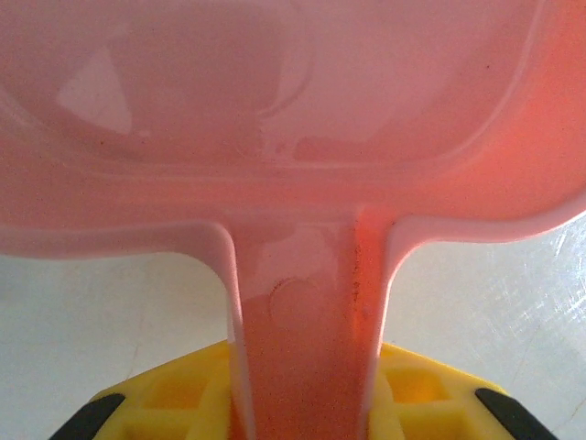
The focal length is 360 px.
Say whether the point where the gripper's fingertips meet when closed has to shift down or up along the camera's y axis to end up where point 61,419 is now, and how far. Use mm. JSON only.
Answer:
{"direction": "down", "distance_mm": 24}

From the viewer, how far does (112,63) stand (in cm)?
7.2

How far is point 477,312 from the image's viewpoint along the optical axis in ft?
0.416

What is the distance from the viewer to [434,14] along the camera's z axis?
82 mm

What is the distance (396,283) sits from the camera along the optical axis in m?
0.113

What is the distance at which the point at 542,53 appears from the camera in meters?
0.082

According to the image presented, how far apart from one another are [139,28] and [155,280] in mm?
59

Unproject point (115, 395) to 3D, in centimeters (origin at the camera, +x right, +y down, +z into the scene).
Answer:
(-3.3, 3.2, 6.6)

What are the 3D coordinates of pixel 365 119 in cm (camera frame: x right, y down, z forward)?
(1.7, -2.4, 8.6)

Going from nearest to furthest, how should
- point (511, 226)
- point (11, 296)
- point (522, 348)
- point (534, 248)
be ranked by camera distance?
point (511, 226) < point (11, 296) < point (534, 248) < point (522, 348)

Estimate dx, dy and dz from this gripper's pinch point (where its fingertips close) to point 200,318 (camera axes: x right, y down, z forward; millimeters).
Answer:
(-28, -7, 8)

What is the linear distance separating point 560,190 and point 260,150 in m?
0.059

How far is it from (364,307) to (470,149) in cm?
4.9

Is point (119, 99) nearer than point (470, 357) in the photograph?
Yes

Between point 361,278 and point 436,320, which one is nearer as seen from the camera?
point 361,278

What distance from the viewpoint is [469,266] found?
117mm

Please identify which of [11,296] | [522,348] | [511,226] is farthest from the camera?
[522,348]

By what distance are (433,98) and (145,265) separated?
0.271 ft

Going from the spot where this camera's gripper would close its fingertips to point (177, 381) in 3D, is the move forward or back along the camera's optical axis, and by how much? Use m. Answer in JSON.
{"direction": "back", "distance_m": 0.021}

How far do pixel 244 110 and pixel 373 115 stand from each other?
3.0 centimetres

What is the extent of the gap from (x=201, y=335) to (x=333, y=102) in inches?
2.89

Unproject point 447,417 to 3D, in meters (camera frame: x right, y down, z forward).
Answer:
(0.025, 0.033, 0.059)

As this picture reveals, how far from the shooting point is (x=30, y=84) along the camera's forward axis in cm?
7.0

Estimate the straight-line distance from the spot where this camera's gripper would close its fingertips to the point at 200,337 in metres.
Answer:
0.030

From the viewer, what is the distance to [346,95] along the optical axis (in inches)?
3.29

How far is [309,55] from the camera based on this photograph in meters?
0.080

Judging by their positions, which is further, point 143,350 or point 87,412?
point 143,350
